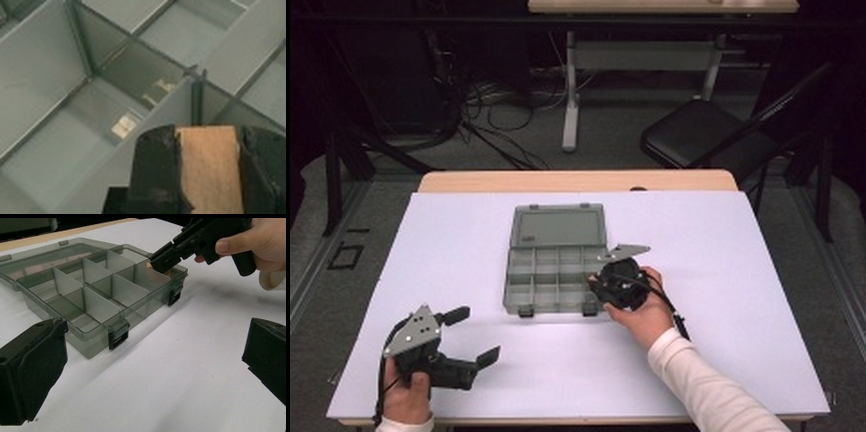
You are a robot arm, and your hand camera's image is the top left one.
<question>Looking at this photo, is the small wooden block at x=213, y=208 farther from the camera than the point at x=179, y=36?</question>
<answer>Nope.</answer>
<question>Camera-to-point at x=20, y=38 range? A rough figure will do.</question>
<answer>13 cm.</answer>
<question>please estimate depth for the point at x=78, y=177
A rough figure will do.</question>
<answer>15 cm.</answer>
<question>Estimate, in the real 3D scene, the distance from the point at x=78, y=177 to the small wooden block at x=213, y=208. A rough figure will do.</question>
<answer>7 cm.</answer>
